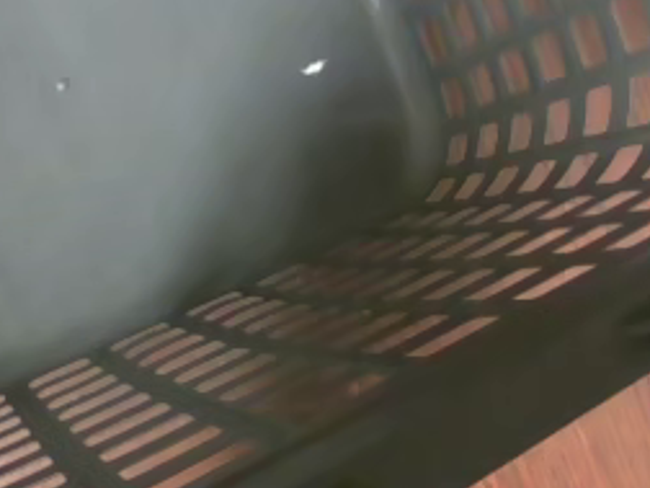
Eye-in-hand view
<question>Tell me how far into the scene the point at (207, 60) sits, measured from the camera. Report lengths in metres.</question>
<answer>0.417 m</answer>
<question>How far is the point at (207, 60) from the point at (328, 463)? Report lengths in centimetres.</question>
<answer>29.9 cm</answer>
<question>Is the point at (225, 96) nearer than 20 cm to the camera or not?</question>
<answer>no</answer>
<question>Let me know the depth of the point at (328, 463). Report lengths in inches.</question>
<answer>6.0 in</answer>
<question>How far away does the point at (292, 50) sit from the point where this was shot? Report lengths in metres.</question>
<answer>0.438 m</answer>
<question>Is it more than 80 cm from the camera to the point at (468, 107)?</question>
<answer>no</answer>
